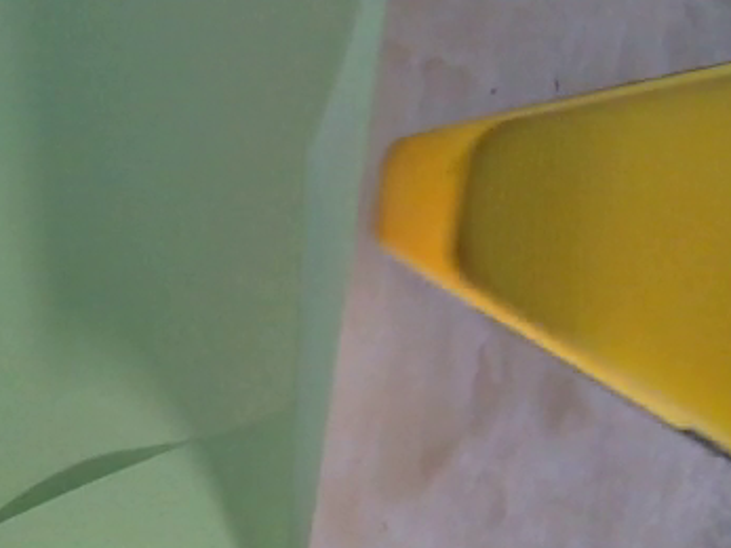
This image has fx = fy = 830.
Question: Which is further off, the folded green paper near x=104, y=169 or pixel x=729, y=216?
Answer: My answer is the folded green paper near x=104, y=169.

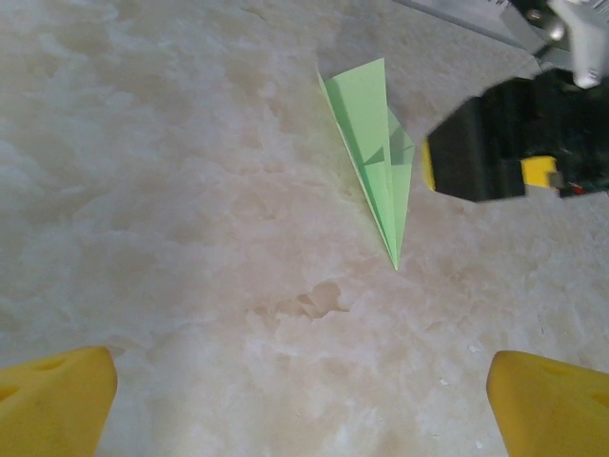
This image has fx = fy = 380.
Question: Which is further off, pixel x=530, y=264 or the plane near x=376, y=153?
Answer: My answer is pixel x=530, y=264.

